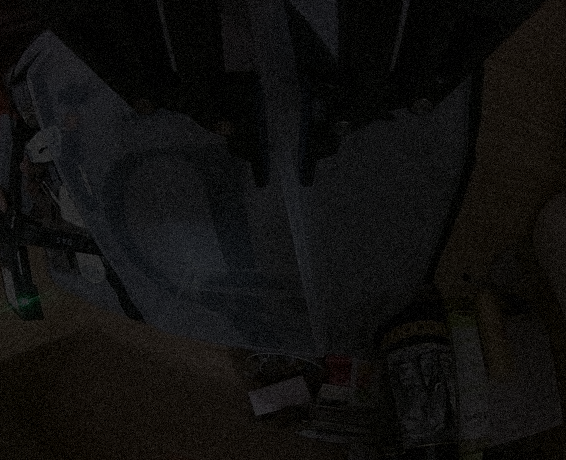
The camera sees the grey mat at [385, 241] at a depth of 20 cm.
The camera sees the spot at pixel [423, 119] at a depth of 14 cm.
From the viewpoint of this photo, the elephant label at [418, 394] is 14 cm away.
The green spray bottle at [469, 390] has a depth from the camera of 15 cm.
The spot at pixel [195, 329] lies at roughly 21 cm from the camera.
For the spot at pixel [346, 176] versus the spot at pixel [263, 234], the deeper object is the spot at pixel [263, 234].
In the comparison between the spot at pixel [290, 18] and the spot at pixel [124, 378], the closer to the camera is the spot at pixel [290, 18].
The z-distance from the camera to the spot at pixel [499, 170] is 15 cm.
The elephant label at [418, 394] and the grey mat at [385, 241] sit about 12 cm from each other.
